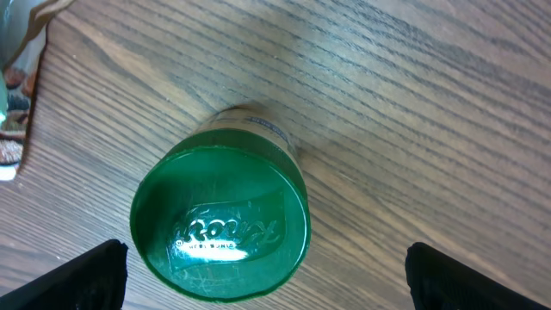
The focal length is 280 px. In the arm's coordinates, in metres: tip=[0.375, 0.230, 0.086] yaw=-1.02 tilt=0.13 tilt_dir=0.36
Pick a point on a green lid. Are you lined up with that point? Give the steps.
Green lid: at (220, 218)
Spot straight below the gripper: (272, 247)
Gap right in the picture ≈ -0.018 m
Gap up in the picture ≈ 0.011 m
Picture right, in the arm's axes = (cos(yaw), sin(yaw)) = (cos(-1.02), sin(-1.02)) = (0.523, -0.852)
Picture up, in the arm's axes = (-sin(yaw), cos(yaw)) = (0.852, 0.523)
Move = gap right · picture right + gap up · picture up = -0.018 · (0.523, -0.852) + 0.011 · (0.852, 0.523) = (0.000, 0.021) m
Target = tip + move = (0.375, 0.230) + (0.000, 0.021) = (0.375, 0.251) m
Distance to move = √(0.000² + 0.021²) = 0.021 m
Lined up (within 0.02 m)? 0.021 ≥ 0.02, so no
